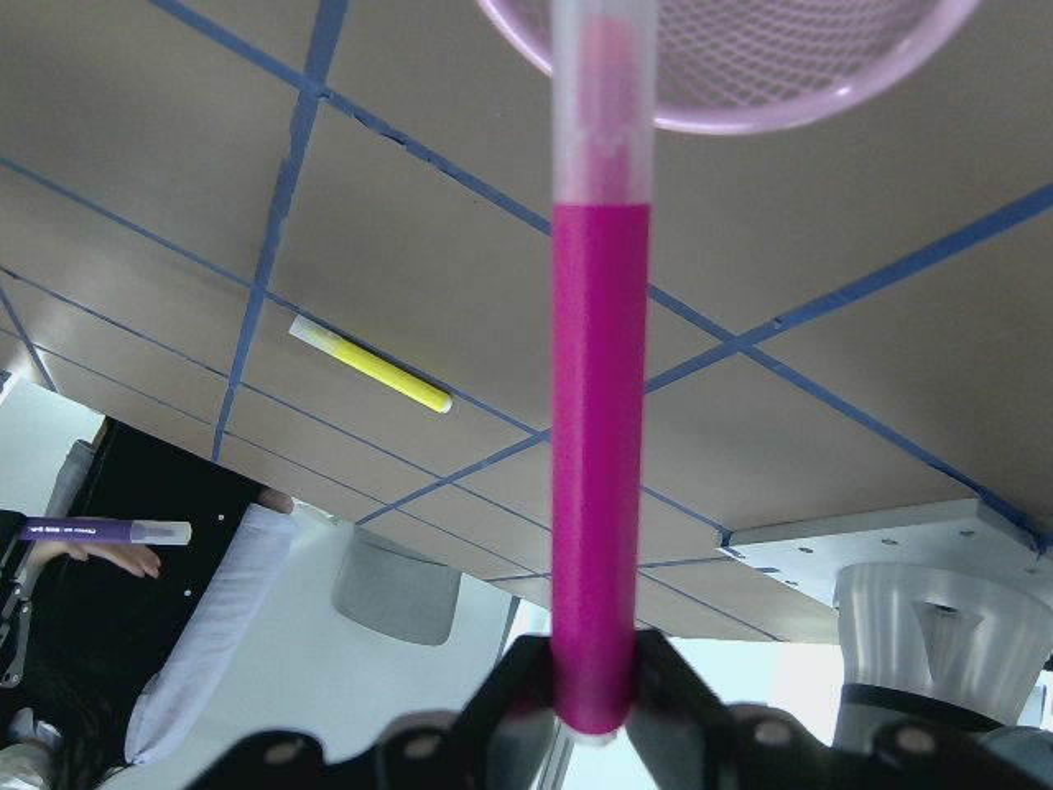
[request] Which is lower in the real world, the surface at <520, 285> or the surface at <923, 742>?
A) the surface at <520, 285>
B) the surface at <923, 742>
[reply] A
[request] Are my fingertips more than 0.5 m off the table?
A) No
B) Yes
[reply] A
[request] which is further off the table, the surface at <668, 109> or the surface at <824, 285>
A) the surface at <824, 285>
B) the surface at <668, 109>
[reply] B
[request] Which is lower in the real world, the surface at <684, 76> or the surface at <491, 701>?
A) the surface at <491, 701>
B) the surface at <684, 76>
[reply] B
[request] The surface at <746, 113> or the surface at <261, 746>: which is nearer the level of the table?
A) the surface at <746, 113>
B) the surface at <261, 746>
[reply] A
